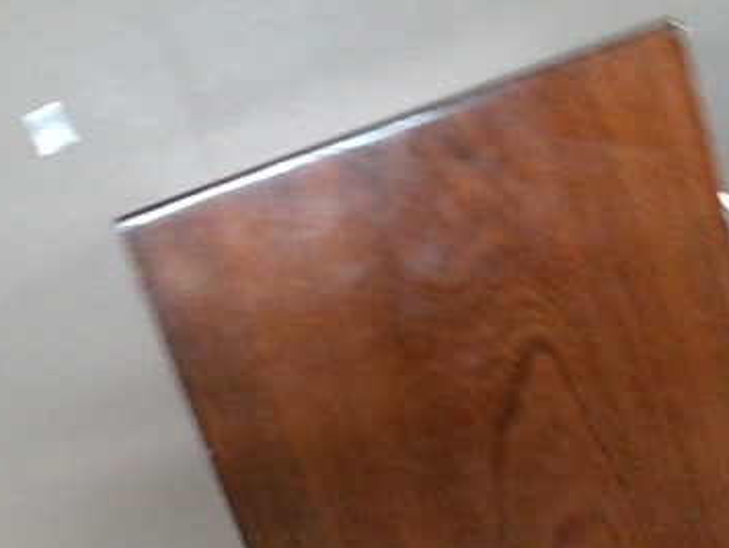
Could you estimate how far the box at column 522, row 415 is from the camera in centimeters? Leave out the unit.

37.1

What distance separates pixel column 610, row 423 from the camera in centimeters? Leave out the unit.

37.7

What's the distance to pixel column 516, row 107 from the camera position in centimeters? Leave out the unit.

35.5

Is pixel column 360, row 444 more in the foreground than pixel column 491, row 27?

Yep

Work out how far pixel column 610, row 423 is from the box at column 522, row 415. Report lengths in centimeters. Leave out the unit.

4.2

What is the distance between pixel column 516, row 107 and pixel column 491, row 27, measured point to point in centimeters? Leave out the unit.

22.7

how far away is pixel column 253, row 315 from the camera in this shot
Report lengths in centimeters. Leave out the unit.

35.0

